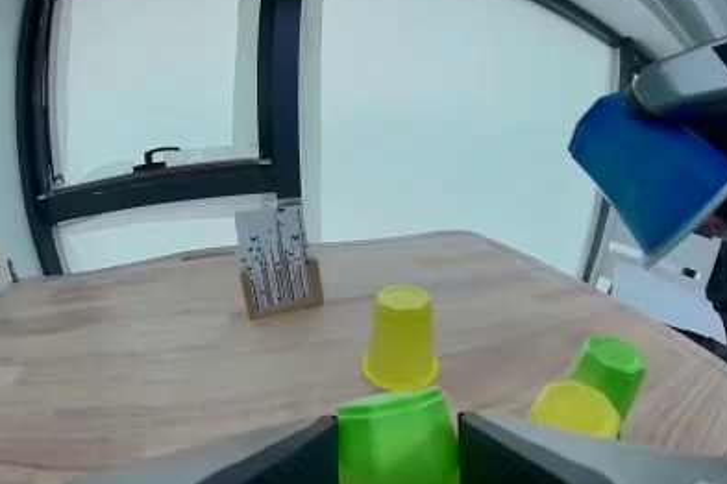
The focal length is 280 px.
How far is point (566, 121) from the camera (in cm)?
113.0
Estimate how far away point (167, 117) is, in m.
0.677
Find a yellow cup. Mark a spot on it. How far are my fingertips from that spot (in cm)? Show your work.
Where the fingertips would meet: pixel (409, 403), depth ~ 11.0 cm
Yellow cup: pixel (402, 361), depth ~ 23.2 cm
Forward = object depth - fingertip depth = 23.2 - 11.0 = 12.2 cm
Right of the fingertips ~ 0.2 cm
Down from the fingertips ~ 2.0 cm
Straight-line distance = sqrt(forward**2 + right**2 + down**2) = sqrt(12.2**2 + 0.2**2 + 2.0**2) = 12.4 cm
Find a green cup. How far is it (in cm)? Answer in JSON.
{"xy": [413, 449], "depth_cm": 9.0}
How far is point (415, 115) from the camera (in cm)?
92.5
